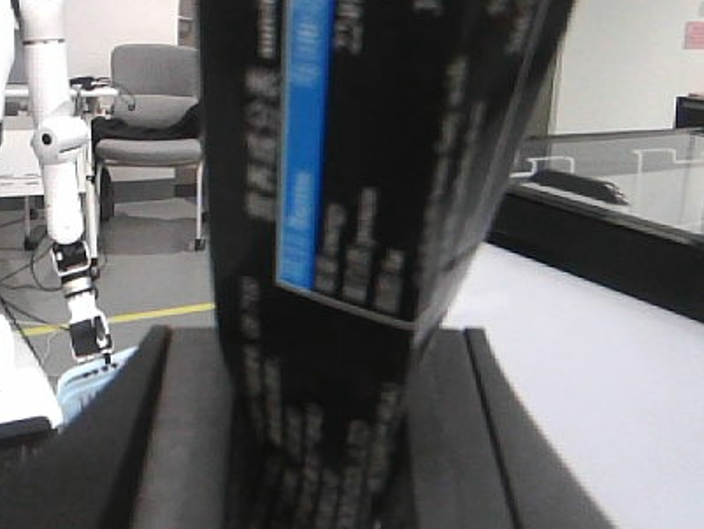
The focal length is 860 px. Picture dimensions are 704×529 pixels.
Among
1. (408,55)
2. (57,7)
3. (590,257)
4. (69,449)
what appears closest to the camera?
(408,55)

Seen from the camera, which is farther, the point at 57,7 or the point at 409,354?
the point at 57,7

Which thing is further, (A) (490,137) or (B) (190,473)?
(B) (190,473)

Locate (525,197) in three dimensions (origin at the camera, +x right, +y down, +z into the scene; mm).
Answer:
(234, -90, 1175)

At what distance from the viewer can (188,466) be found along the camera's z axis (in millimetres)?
89

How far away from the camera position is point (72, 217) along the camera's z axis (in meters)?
1.771

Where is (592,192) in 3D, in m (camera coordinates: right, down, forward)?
(0.330, -0.100, 1.203)

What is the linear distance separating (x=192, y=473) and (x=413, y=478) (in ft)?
0.071

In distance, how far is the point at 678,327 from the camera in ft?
3.338

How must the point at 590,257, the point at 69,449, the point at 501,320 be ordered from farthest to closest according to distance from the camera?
the point at 501,320 → the point at 590,257 → the point at 69,449

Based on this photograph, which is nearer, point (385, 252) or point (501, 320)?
point (385, 252)

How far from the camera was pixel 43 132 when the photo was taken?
66.28 inches

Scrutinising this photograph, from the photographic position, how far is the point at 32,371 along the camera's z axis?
1.783 metres

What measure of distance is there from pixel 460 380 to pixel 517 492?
19 mm

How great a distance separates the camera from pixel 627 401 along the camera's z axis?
3.582 feet

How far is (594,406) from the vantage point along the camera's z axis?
1.136 m

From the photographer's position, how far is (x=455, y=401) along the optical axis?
0.324 feet

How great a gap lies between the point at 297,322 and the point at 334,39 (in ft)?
0.094

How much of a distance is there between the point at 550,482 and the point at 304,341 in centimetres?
2.7

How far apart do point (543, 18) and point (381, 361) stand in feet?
0.108

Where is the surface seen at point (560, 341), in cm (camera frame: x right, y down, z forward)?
(27.3, 9.9, 116.7)

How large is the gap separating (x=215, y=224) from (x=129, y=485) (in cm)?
2.6

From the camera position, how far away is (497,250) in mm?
1236
